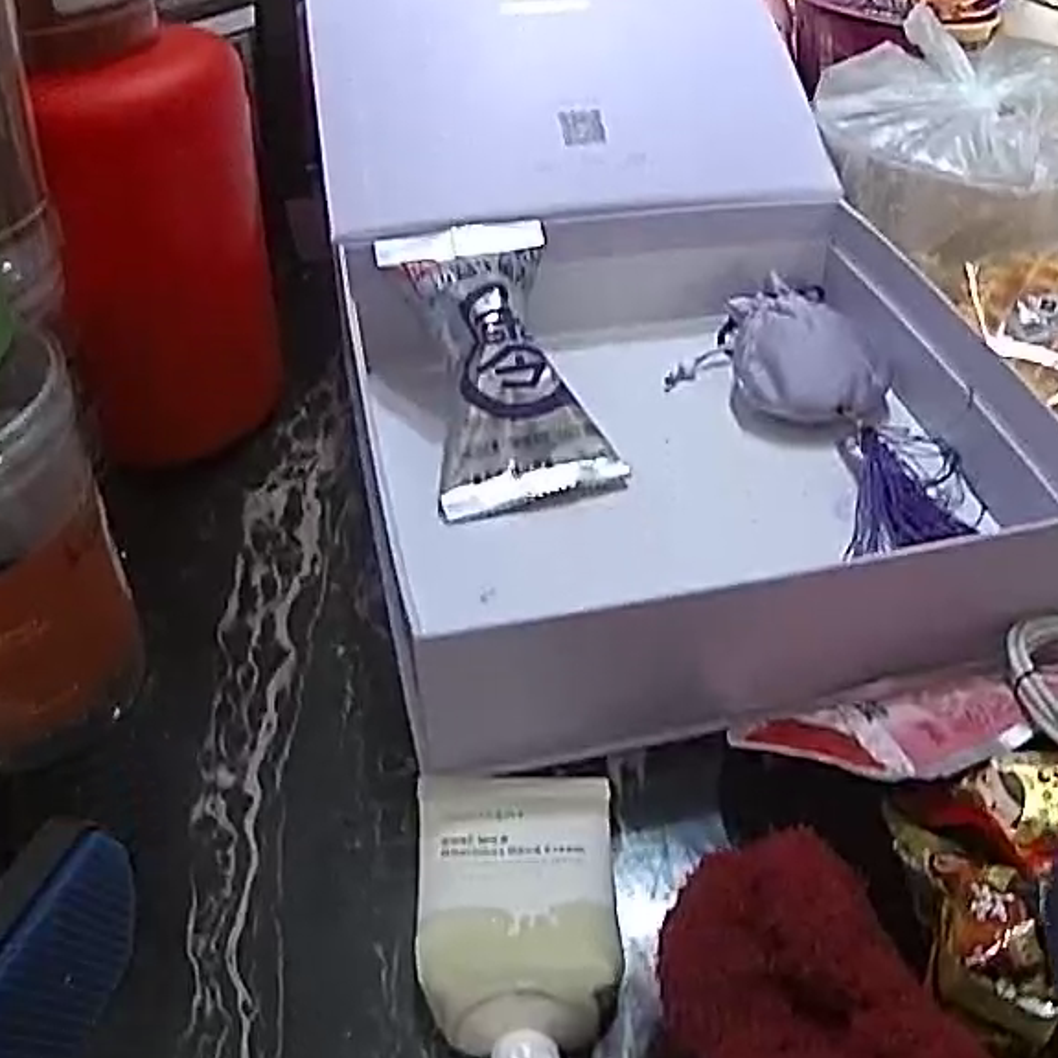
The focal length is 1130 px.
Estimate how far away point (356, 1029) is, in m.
0.251
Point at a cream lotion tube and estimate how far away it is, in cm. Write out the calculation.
Pixel: (516, 856)
Edge pixels: (416, 947), (621, 947)
Apparent size = 621 - 416 = 205 px
Real size ≈ 4.9 cm
Depth = focal length · real size / apparent size = 1130 · 4.9 / 205 = 27.0 cm
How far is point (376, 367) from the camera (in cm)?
46.2
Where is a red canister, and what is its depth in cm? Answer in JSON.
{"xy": [148, 142], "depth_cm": 33.9}
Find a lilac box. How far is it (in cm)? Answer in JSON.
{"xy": [538, 26], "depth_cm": 48.9}
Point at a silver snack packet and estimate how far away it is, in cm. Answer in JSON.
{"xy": [516, 449], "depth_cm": 39.9}
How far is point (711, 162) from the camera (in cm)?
47.3
